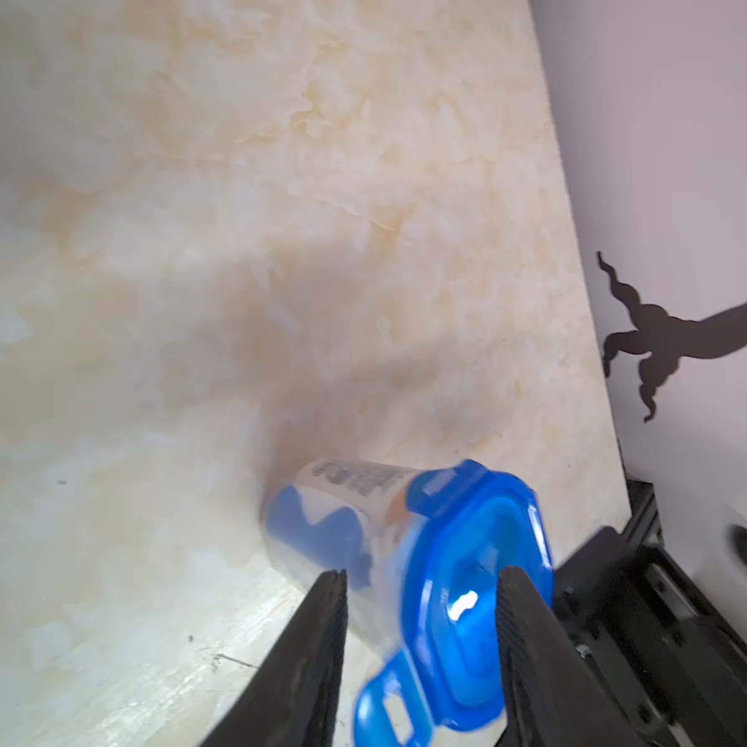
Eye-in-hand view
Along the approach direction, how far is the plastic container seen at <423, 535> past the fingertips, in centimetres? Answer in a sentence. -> In the gripper's forward direction, the gap from the tips to the plastic container seen at <423, 535> measures 4.6 centimetres.
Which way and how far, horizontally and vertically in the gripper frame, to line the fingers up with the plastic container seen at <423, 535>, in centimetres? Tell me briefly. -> You'd move 0.2 centimetres to the right and 3.4 centimetres down.
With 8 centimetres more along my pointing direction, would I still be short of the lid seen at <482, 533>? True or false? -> False.
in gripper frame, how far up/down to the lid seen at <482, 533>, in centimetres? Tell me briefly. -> Go 4.5 centimetres down.
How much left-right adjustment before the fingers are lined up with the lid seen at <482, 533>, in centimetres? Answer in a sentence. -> With respect to the gripper tips, the lateral displacement of the lid seen at <482, 533> is 2.6 centimetres to the right.
